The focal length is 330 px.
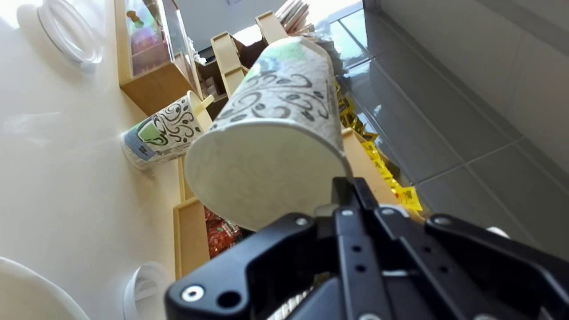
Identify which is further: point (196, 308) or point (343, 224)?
point (343, 224)

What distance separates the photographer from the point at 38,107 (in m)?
0.323

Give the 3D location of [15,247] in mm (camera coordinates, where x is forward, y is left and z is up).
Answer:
(238, 198, -63)

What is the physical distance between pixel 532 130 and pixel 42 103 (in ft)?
2.696

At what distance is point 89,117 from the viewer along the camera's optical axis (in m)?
0.399

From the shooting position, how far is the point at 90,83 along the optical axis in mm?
438

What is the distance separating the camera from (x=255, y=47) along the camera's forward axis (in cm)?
87.4

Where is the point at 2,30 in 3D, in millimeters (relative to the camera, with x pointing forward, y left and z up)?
(321, 279, 128)

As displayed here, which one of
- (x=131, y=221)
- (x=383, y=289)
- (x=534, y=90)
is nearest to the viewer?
(x=383, y=289)

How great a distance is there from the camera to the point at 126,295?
0.327 meters

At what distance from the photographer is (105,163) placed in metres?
0.392

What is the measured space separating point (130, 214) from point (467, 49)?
747 millimetres

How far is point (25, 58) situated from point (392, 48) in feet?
2.865

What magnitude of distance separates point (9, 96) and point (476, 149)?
77.7 centimetres

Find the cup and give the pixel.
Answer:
(267, 178)

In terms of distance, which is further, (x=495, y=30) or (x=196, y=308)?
(x=495, y=30)

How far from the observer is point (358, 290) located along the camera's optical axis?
78mm

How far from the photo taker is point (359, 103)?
0.858 metres
